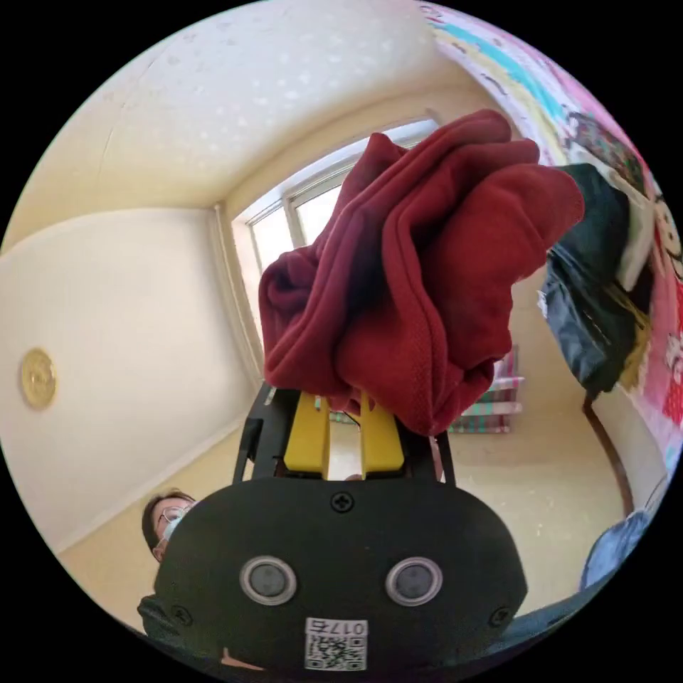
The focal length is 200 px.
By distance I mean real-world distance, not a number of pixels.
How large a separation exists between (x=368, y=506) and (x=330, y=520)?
1.1 cm

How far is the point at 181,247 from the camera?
1547 millimetres

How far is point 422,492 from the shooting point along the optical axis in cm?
4.5

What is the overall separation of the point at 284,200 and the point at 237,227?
67.3cm

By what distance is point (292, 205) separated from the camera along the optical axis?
145.7cm

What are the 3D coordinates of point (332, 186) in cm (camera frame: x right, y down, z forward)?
(-7.8, -124.9, 123.2)

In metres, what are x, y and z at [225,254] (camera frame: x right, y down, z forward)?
(-1.338, -1.065, 1.882)

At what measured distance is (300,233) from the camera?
171.2 centimetres

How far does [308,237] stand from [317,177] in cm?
58.5

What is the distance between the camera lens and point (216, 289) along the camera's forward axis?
200.4 centimetres

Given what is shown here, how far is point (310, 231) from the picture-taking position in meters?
1.667

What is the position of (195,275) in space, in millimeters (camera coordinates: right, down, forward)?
(-1626, -798, 1749)

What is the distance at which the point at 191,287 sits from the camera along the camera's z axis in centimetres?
171.1

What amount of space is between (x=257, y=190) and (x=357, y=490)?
87.32 inches

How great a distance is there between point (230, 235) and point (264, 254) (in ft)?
1.501

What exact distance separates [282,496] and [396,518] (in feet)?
0.102

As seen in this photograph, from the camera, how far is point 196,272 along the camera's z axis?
1756mm

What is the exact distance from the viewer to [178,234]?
1.489 meters
